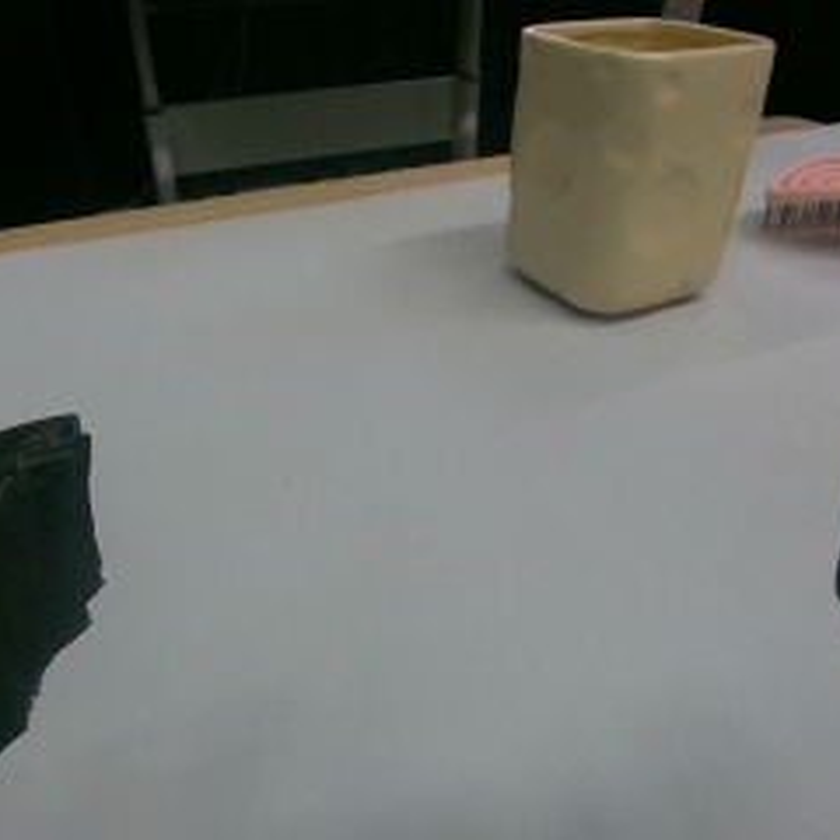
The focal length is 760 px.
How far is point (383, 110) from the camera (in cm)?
182.6
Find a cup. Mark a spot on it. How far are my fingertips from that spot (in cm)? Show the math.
Where the fingertips would meet: pixel (460, 471), depth ~ 11.4 cm
Cup: pixel (638, 99), depth ~ 28.4 cm
Forward = object depth - fingertip depth = 28.4 - 11.4 = 17.0 cm
Right of the fingertips ~ 8.2 cm
Down from the fingertips ~ -12.8 cm
Distance = sqrt(forward**2 + right**2 + down**2) = sqrt(17.0**2 + 8.2**2 + (-12.8)**2) = 22.8 cm
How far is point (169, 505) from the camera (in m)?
0.242
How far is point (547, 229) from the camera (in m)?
0.338
